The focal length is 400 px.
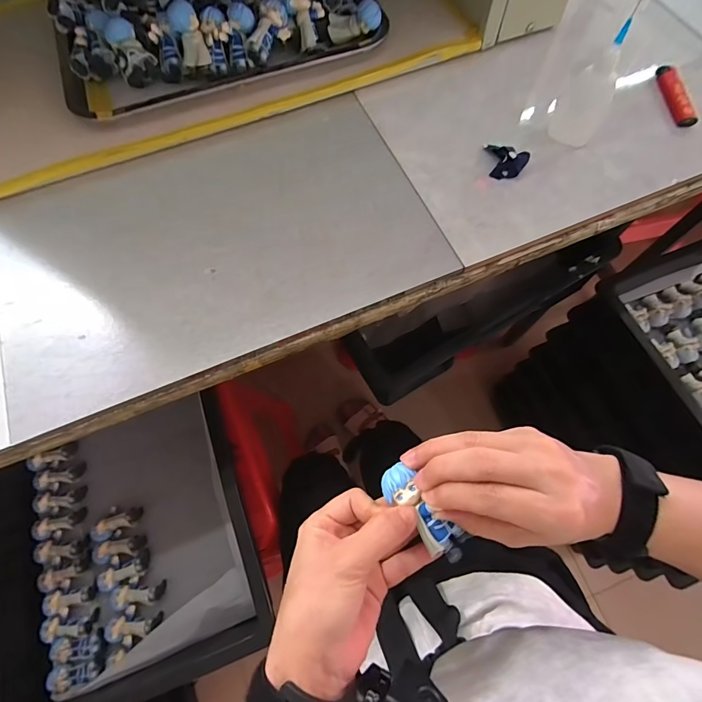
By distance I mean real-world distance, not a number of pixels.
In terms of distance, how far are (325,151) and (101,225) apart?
0.767 feet

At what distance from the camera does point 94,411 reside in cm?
32.2

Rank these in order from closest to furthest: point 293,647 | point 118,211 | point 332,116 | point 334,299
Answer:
point 293,647, point 334,299, point 118,211, point 332,116

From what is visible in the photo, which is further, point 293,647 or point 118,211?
point 118,211

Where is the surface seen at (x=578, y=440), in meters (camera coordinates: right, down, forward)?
(0.424, 0.167, 0.742)

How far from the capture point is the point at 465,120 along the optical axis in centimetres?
42.1

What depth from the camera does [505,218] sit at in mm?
378

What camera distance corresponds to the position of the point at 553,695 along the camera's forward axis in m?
0.220

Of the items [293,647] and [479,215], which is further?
[479,215]

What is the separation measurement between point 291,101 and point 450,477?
41.5cm

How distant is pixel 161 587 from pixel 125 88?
59.4cm

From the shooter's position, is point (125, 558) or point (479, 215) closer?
point (479, 215)

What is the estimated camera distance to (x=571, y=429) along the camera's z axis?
2.461 ft

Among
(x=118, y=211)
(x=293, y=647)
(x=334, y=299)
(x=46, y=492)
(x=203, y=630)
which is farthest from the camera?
(x=46, y=492)

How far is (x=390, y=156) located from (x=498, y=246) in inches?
5.78

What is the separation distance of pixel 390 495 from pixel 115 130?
44.8 cm

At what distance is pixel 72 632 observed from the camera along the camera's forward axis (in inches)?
19.15

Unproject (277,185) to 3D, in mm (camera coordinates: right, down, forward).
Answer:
(-73, -165, 398)

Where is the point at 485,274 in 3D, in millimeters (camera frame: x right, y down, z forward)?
(125, -71, 369)

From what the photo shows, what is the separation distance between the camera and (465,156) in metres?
0.403

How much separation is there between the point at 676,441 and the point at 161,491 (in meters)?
0.713

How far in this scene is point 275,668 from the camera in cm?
21.0

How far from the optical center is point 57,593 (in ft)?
1.650
